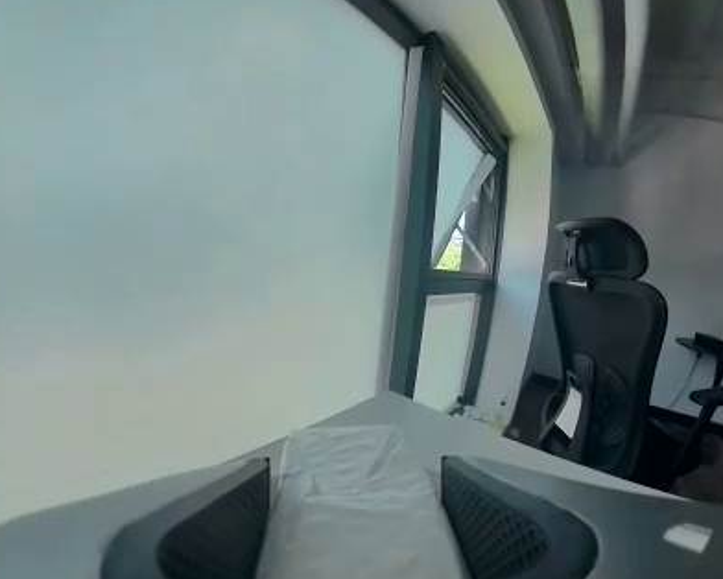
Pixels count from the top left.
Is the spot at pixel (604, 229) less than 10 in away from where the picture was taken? nope
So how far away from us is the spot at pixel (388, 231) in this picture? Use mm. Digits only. 906
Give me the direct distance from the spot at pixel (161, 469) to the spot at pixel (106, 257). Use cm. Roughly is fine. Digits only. 44
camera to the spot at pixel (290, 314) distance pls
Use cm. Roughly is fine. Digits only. 66
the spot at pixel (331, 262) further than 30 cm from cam yep
